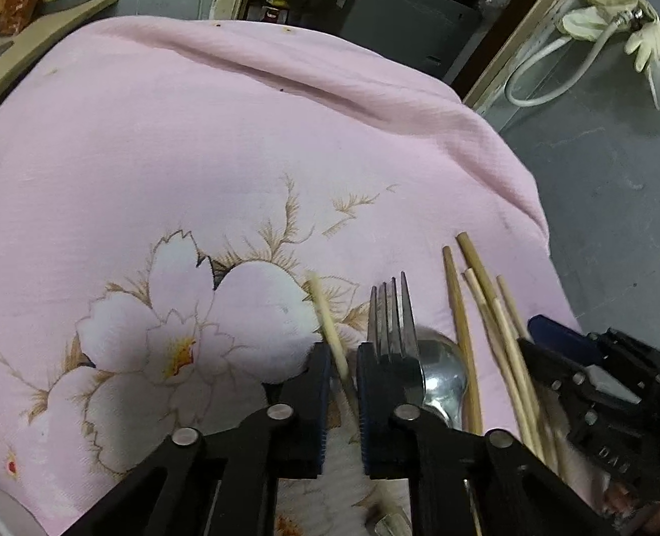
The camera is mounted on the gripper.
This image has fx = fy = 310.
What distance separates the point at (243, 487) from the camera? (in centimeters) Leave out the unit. 5.1
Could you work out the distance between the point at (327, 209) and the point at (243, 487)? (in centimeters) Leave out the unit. 13.3
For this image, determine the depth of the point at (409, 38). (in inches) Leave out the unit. 33.3
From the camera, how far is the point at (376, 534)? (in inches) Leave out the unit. 3.5
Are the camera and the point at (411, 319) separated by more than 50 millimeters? Yes.
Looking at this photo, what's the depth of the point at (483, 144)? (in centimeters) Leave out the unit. 21.7
